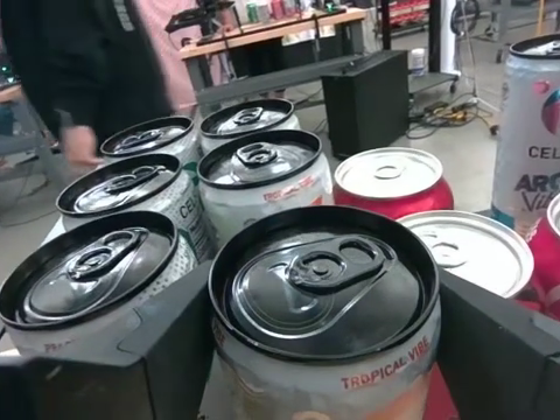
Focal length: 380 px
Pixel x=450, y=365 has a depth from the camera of 3.4 in.
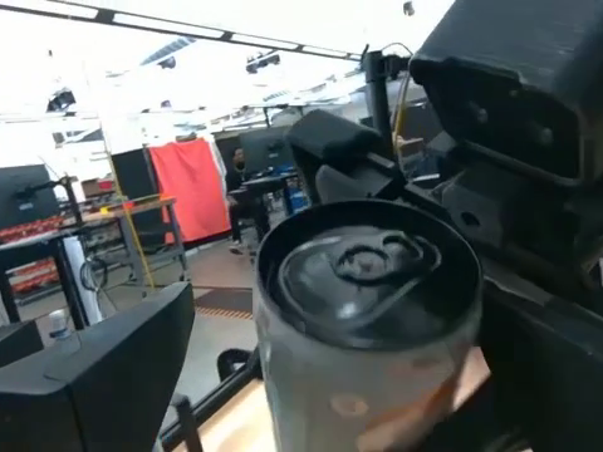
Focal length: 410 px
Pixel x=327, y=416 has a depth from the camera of 3.5 in.
